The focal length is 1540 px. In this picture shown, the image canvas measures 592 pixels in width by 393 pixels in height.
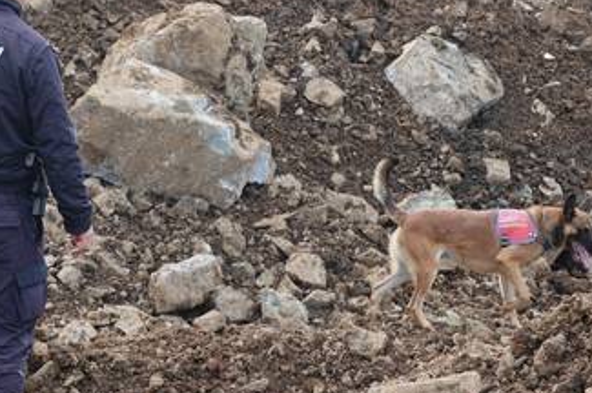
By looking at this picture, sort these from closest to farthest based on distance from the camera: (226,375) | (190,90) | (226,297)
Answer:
(226,375)
(226,297)
(190,90)

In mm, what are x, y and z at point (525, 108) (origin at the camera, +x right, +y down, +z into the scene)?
(1647, -635, 11092)

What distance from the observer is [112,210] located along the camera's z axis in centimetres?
901

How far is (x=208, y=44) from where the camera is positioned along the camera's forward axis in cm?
1003

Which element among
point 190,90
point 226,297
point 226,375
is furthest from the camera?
point 190,90

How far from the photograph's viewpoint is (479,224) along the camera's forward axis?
841 cm

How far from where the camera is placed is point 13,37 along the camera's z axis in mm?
5328

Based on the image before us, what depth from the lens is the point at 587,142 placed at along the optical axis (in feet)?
35.8

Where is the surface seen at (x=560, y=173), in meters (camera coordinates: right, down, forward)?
(1.80, -0.16, 10.56)

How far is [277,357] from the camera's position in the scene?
263 inches

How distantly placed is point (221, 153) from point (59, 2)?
8.34 ft

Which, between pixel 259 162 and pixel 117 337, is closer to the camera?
pixel 117 337

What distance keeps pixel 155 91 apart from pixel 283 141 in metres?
1.07

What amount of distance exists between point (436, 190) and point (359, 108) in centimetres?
89

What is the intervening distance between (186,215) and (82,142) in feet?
2.59

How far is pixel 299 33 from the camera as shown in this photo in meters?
11.2

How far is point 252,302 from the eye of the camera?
818 cm

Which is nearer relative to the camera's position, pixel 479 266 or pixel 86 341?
pixel 86 341

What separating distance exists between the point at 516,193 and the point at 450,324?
83.3 inches

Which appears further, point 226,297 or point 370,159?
point 370,159

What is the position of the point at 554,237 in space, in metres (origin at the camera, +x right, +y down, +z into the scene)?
(1.45, 0.23, 8.69)

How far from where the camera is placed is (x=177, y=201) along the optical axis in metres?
9.27

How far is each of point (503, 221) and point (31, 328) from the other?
355 cm
